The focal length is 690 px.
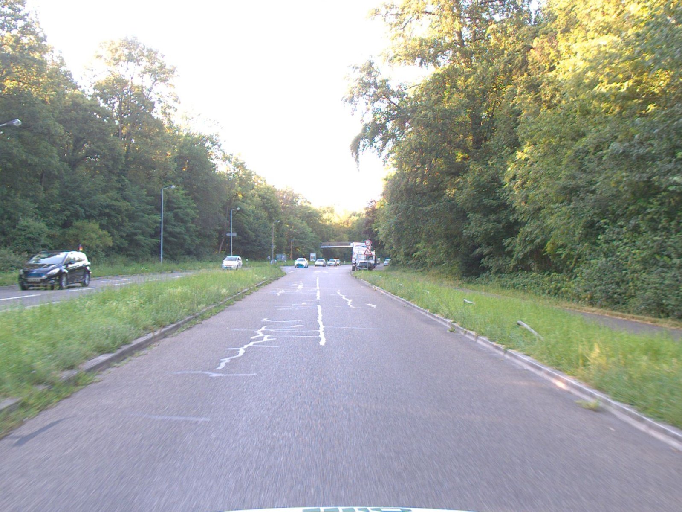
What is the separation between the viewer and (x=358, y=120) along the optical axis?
42173 mm

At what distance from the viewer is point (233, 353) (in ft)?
35.2

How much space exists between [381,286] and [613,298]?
15300 mm

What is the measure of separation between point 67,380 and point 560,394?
5696mm

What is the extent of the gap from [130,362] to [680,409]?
696 centimetres

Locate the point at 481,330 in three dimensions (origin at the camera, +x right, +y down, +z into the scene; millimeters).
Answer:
(2755, 1400, 13635)

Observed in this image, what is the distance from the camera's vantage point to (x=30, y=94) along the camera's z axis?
4509 cm

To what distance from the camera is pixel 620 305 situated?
19.8 meters

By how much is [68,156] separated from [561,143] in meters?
47.7

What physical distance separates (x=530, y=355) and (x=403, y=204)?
31.2 meters

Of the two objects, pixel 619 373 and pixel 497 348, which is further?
pixel 497 348

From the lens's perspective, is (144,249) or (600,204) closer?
(600,204)

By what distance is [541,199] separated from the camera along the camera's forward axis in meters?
25.1

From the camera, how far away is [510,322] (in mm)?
12629

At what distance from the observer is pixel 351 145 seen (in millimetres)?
43535

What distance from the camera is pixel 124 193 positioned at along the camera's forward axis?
73.4 meters

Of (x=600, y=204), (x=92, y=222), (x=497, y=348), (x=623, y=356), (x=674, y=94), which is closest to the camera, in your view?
(x=623, y=356)

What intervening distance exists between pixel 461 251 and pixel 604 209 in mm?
23039

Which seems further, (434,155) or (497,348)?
(434,155)

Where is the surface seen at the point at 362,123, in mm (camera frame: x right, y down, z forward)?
(1336, -7949, 43233)

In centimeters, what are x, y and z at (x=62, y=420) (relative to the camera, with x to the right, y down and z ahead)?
(-264, 149, 645)

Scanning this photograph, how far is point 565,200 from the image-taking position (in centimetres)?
2198

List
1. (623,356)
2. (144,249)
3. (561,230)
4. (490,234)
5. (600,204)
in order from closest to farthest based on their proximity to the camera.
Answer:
(623,356) < (600,204) < (561,230) < (490,234) < (144,249)
